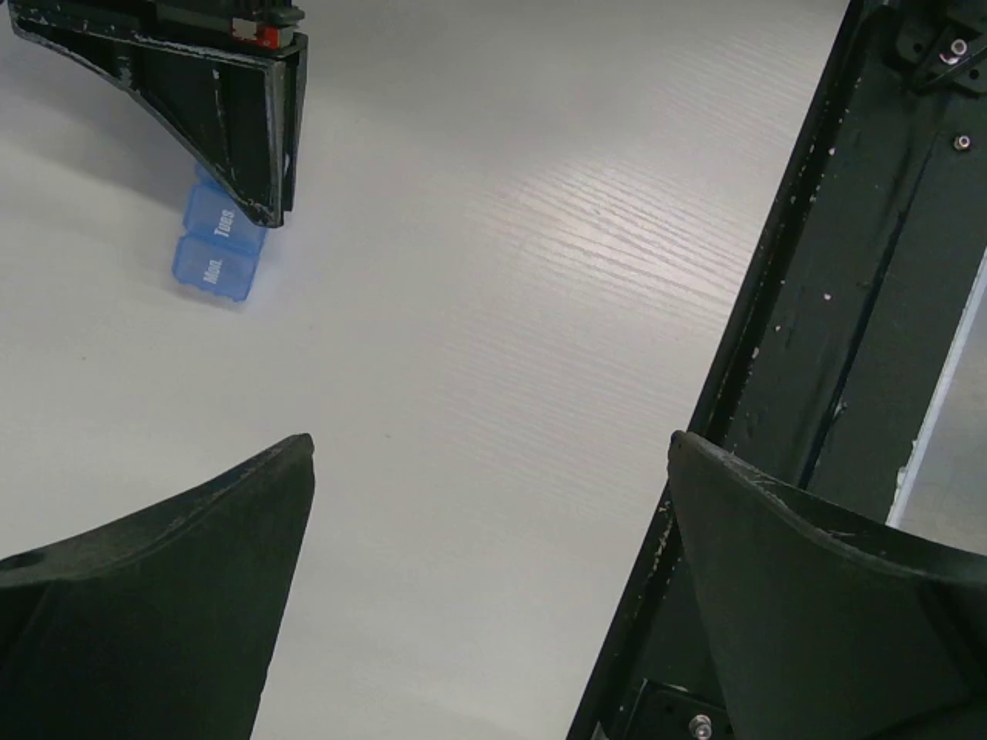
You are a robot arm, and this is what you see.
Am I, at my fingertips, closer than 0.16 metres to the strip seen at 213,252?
No

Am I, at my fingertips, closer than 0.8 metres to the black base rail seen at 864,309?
Yes

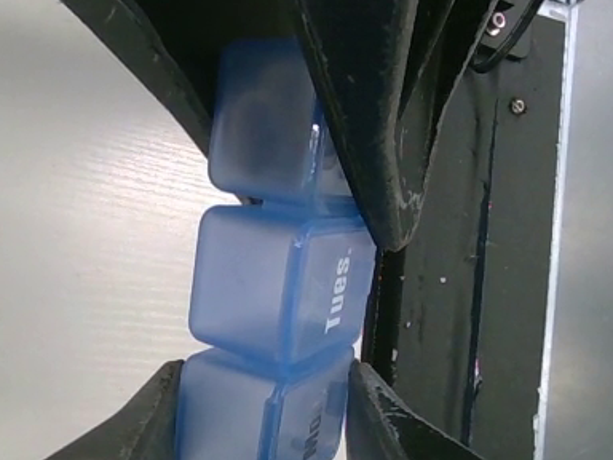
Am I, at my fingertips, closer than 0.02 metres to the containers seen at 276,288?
No

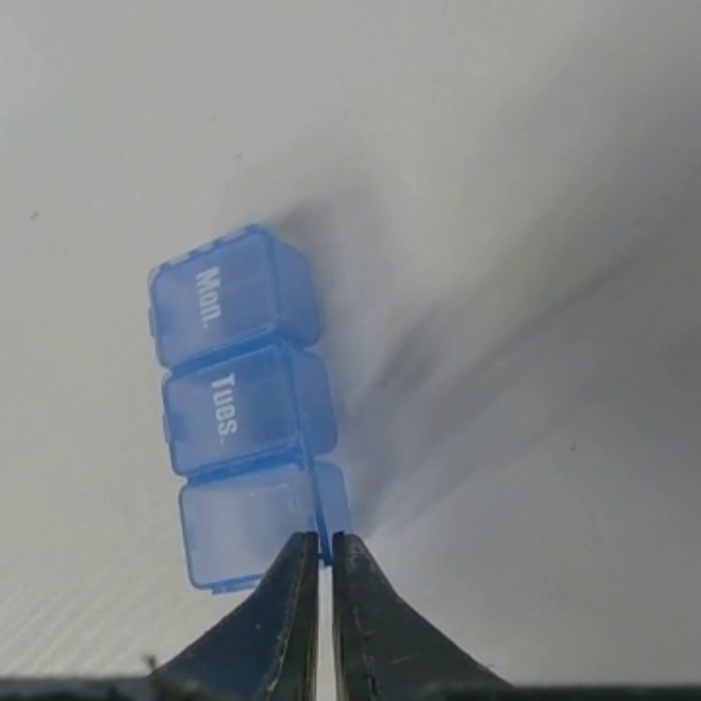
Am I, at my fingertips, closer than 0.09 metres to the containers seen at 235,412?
Yes

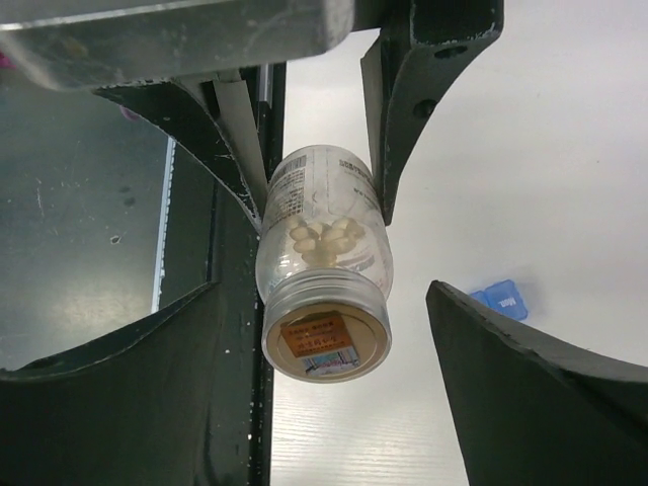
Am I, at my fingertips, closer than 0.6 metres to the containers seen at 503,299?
Yes

